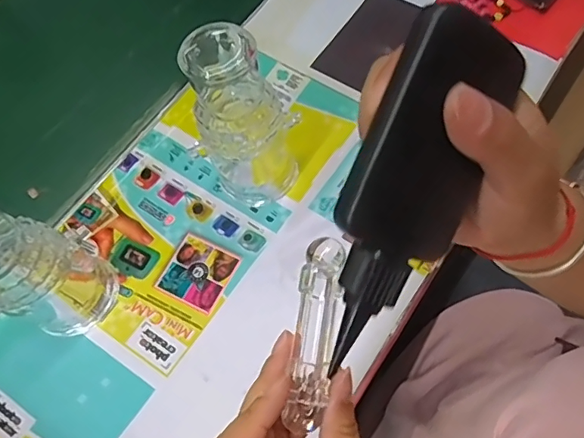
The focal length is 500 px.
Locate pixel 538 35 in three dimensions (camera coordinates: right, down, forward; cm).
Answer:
(27.6, -20.5, 54.5)

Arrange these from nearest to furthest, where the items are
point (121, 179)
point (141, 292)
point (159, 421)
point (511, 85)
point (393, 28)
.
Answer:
point (511, 85) → point (159, 421) → point (141, 292) → point (121, 179) → point (393, 28)

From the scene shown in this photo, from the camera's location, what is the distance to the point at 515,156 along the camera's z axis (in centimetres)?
18.3

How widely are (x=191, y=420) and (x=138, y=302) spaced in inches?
4.66

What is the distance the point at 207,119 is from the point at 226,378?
0.220 metres

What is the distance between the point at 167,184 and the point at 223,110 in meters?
0.153

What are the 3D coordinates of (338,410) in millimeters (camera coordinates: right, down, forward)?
(22, 92, 235)

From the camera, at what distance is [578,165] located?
2.412ft

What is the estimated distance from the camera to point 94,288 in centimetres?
47.4

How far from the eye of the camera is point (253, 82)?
38.9 centimetres

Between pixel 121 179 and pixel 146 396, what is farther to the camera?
pixel 121 179

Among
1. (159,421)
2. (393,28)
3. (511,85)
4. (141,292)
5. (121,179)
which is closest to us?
(511,85)

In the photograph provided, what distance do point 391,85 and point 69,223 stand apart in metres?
0.420

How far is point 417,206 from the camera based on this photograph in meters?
0.197

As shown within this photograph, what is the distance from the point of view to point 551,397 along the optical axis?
0.282 m

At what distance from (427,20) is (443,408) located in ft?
1.210

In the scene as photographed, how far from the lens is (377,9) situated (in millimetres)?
587

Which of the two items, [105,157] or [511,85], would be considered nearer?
[511,85]

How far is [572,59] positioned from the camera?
0.850m

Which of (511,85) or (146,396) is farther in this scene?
(146,396)

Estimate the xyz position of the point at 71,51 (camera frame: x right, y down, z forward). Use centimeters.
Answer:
(-27.4, -20.9, 66.1)

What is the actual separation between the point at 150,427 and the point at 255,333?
0.379 feet

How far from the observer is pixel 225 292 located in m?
0.464
